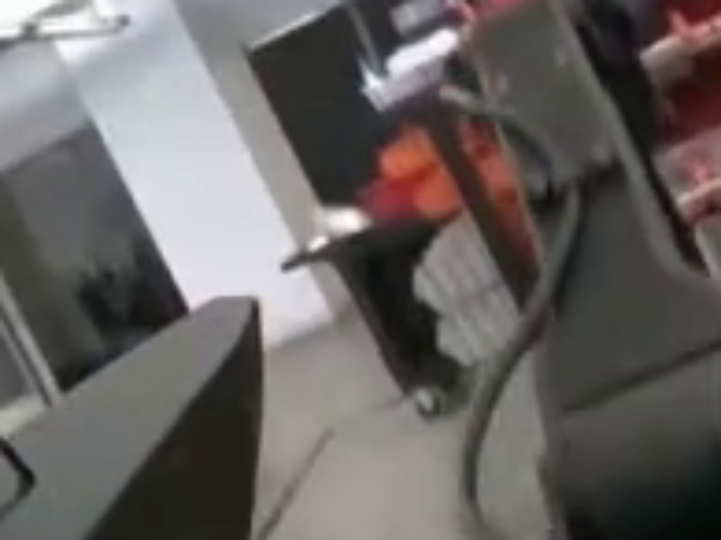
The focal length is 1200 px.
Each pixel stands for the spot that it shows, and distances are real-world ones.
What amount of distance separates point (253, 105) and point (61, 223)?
952 mm

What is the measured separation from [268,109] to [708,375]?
15.343 ft

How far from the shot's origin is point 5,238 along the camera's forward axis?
5026 millimetres

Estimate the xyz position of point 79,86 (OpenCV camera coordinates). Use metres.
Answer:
(-1.206, -0.793, 5.096)

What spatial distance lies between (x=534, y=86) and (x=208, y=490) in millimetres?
355

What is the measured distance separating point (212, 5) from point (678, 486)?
486.3 cm

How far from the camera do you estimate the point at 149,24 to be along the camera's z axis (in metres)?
5.035

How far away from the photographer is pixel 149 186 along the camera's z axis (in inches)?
200.08

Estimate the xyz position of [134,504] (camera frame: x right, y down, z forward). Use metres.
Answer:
(-0.013, 0.013, 0.071)

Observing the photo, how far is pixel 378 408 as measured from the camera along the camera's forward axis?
5032mm

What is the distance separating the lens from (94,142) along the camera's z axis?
504.8 centimetres

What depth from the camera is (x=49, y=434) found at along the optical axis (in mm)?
77

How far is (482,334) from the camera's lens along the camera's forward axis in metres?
2.735

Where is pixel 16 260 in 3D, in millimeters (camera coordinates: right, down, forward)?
(-1434, -49, 5031)

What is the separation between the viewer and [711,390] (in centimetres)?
31.9

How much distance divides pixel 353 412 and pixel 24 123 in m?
1.850

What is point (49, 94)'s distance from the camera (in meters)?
5.047
